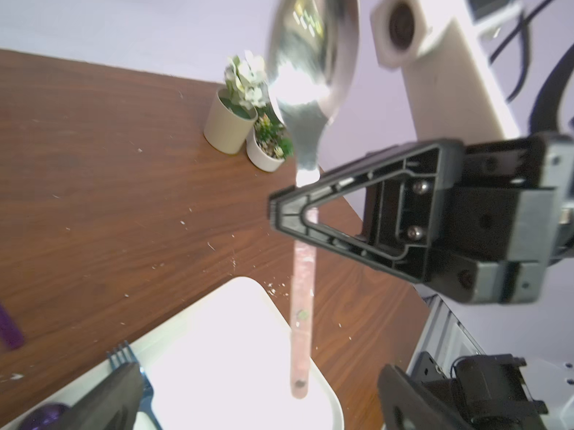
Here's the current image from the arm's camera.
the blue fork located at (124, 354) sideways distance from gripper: 13.1 cm left
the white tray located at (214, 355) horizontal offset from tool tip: 5.1 cm left
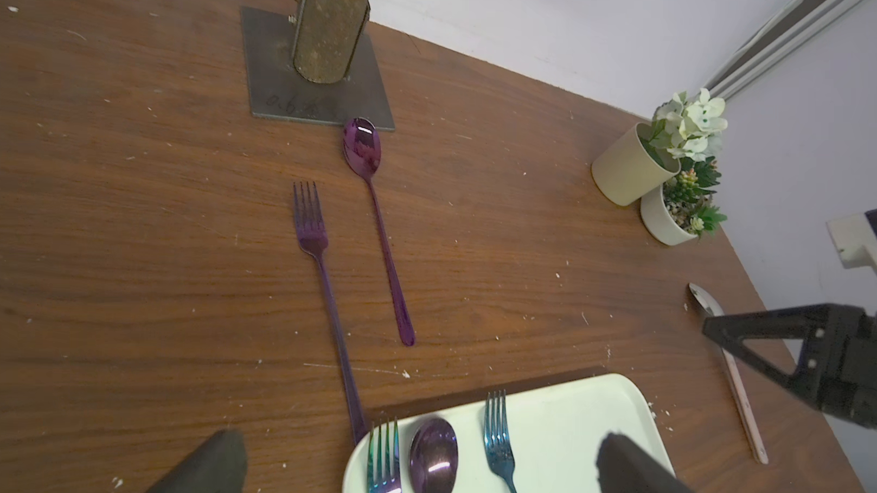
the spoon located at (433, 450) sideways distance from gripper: 1.1 cm right
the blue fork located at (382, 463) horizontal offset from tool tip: 2.5 cm left
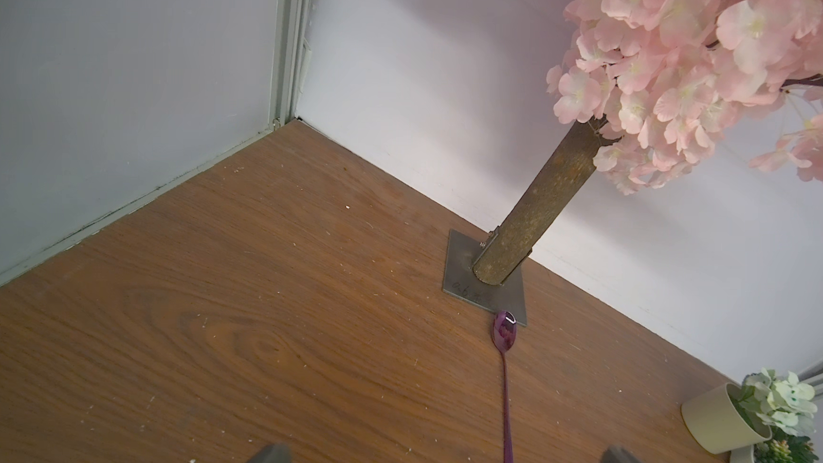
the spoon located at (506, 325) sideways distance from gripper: 9.4 cm right
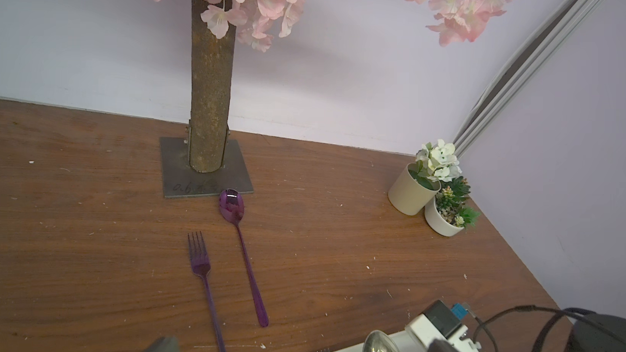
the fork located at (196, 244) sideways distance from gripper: 15.5 cm left
